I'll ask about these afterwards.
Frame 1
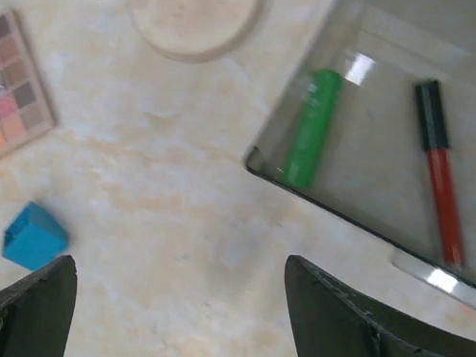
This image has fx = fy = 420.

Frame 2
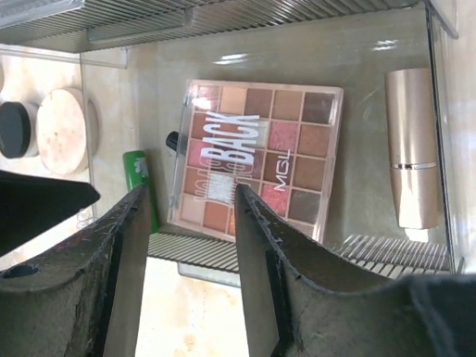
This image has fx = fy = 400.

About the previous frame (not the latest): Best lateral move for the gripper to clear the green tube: left.
